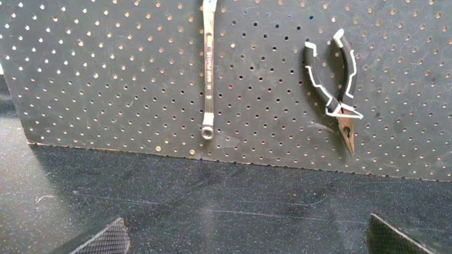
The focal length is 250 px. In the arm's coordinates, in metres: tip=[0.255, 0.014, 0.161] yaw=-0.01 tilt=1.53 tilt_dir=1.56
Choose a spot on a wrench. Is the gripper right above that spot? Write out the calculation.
Wrench: at (208, 69)
Spot straight below the gripper: below the image
Gap right in the image: about -0.058 m
Gap up in the image: about 0.249 m
Image right, in the arm's axes = (cos(yaw), sin(yaw)) = (cos(-0.01), sin(-0.01)) = (1.000, -0.010)
Image up, in the arm's axes = (-sin(yaw), cos(yaw)) = (0.010, 1.000)
Move = gap right * image right + gap up * image up = -0.058 * (1.000, -0.010) + 0.249 * (0.010, 1.000) = (-0.056, 0.250) m
Goal = tip + move = (0.255, 0.014) + (-0.056, 0.250) = (0.199, 0.264) m
Length of the move = sqrt((-0.056)^2 + 0.250^2) = 0.256 m
Lined up (within 0.02 m)? 0.256 >= 0.02, so no
